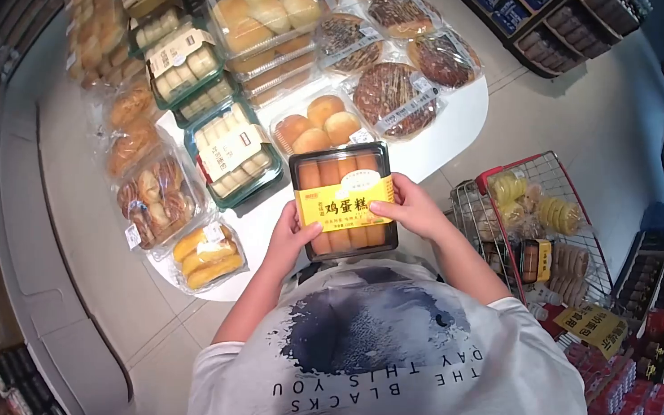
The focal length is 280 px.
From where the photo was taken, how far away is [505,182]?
0.74 m

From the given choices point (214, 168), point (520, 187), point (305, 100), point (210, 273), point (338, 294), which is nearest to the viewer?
point (338, 294)

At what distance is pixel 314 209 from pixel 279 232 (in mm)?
67

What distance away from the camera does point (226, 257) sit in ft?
1.98

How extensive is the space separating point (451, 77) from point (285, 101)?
481mm

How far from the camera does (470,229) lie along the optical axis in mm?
803

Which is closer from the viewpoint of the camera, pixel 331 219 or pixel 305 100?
pixel 331 219

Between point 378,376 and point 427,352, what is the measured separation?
0.05 m

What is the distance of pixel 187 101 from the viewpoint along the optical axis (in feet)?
1.66

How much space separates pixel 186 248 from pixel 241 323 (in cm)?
34.0

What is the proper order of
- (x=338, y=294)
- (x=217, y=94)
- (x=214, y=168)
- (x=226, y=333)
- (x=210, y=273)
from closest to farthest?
(x=338, y=294) < (x=226, y=333) < (x=214, y=168) < (x=217, y=94) < (x=210, y=273)

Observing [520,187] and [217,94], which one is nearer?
[217,94]

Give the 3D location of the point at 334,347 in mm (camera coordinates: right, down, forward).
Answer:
(0, 128, 231)

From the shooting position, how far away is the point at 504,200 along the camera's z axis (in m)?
0.74

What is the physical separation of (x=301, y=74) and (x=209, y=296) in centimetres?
60.3

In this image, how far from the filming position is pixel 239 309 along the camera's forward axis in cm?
37.3

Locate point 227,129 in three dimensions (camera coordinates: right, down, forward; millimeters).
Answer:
(-217, -161, 522)

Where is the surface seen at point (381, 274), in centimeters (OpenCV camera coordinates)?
(7.1, 9.7, 39.0)

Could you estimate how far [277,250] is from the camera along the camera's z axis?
0.38 metres

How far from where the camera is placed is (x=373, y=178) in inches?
14.04

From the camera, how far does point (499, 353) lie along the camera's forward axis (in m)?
0.19

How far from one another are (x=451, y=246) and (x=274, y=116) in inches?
20.38

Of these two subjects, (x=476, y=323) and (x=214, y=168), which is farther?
(x=214, y=168)
